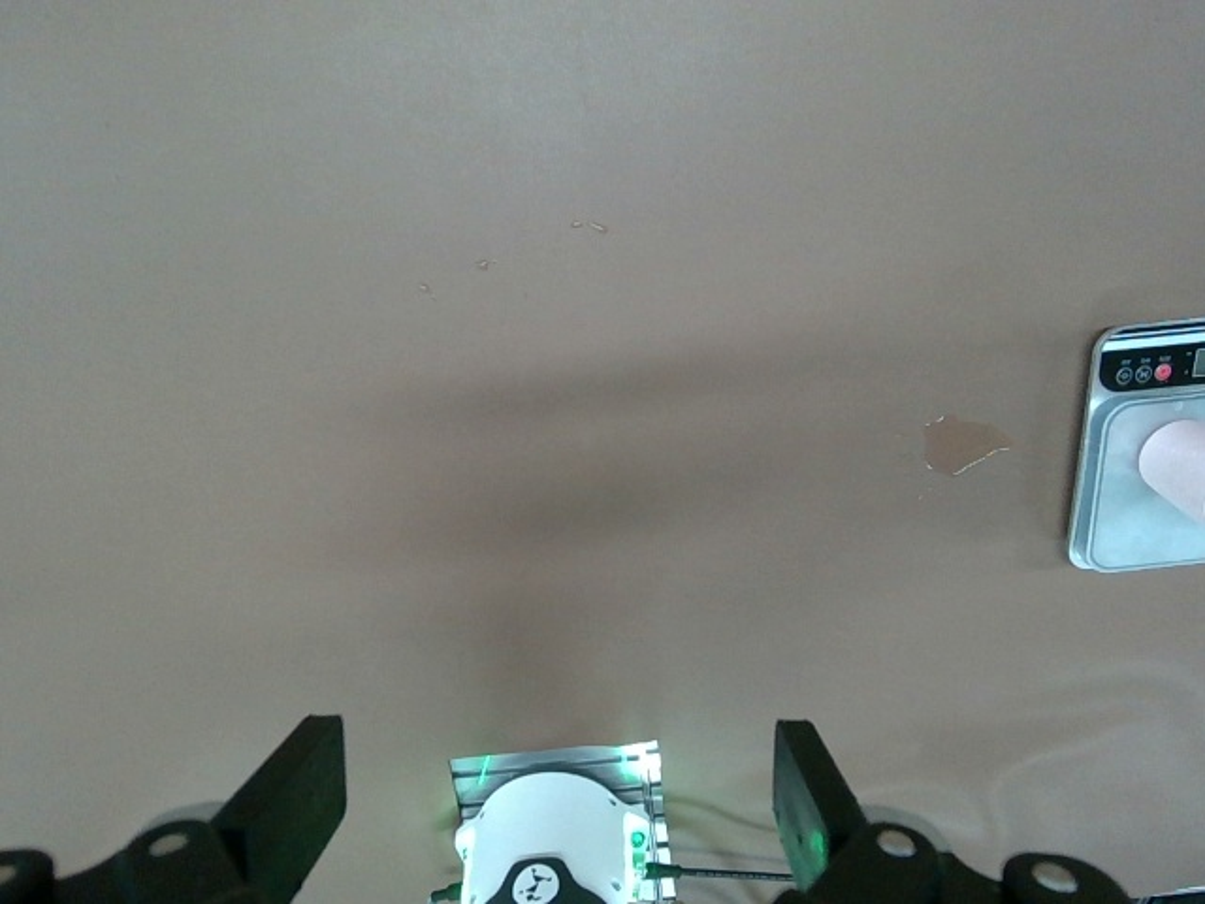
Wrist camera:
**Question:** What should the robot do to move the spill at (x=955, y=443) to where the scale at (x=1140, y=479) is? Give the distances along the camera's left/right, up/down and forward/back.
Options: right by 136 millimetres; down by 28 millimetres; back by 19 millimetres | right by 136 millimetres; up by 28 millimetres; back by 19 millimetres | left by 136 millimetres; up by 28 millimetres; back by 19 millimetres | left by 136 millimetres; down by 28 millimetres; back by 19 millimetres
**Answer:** right by 136 millimetres; down by 28 millimetres; back by 19 millimetres

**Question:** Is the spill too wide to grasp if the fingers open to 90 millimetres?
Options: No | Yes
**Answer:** No

